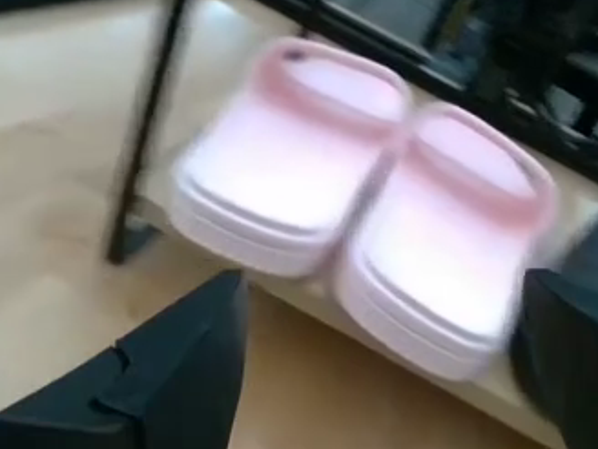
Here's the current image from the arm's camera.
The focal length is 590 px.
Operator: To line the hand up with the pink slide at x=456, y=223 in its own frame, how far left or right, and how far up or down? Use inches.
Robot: Right: 2.1 in, then down: 2.6 in
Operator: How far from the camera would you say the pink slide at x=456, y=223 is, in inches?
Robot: Around 12.0 in
